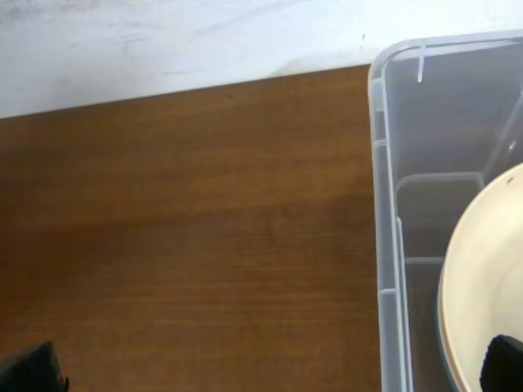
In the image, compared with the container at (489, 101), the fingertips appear lower.
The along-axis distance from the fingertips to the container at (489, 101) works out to 0.214 m.
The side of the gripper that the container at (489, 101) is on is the right.
